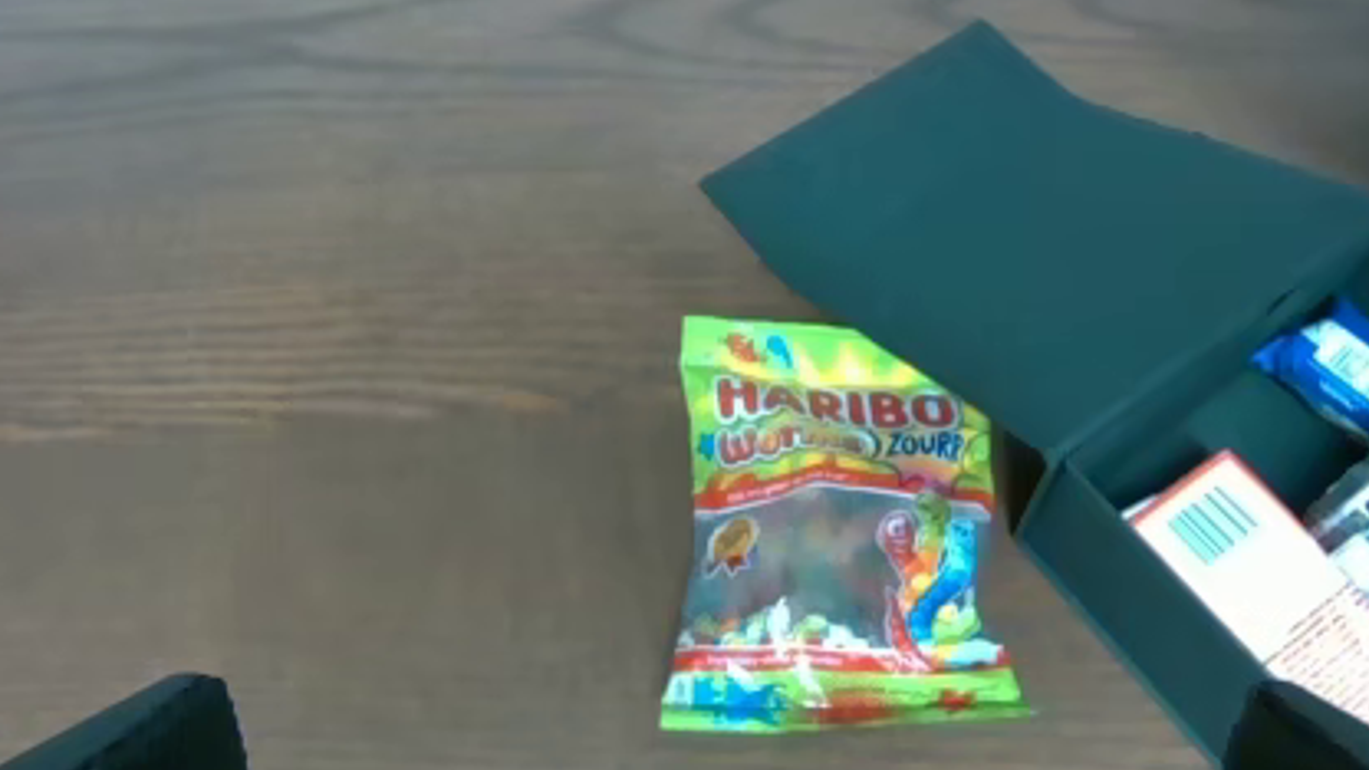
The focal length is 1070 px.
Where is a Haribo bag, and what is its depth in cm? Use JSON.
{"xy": [840, 452], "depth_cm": 44.6}
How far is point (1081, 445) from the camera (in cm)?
39.9
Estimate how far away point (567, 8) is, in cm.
62.8
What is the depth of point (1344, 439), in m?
0.47
